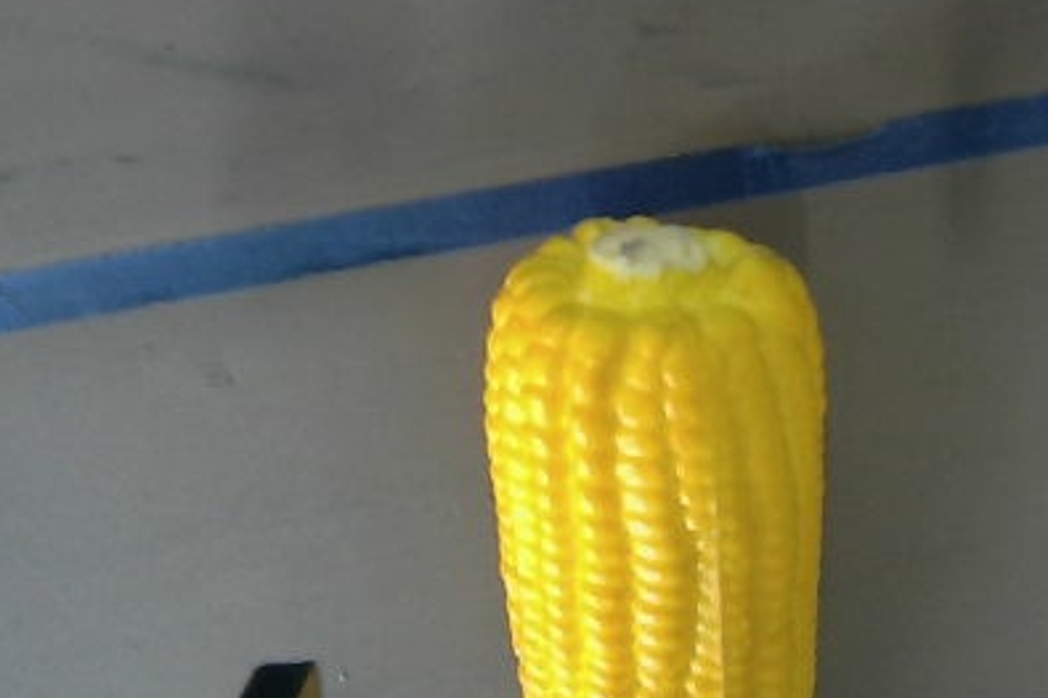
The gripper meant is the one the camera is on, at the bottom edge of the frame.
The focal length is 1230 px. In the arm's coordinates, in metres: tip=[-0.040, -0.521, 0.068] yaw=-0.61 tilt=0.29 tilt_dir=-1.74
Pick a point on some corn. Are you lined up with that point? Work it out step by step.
Corn: pixel (656, 372)
Spot straight below the gripper: (659, 595)
Gap right in the image ≈ 0.000 m
Gap up in the image ≈ 0.034 m
Image right, in the arm's axes = (cos(yaw), sin(yaw)) = (cos(-0.61), sin(-0.61)) = (0.820, -0.573)
Image up, in the arm's axes = (-sin(yaw), cos(yaw)) = (0.573, 0.820)
Move = gap right * image right + gap up * image up = 0.000 * (0.820, -0.573) + 0.034 * (0.573, 0.820) = (0.019, 0.028) m
Target = tip + move = (-0.040, -0.521) + (0.019, 0.028) = (-0.021, -0.493) m
Distance to move = sqrt(0.019^2 + 0.028^2) = 0.034 m
Lined up (within 0.02 m)? 0.034 >= 0.02, so no
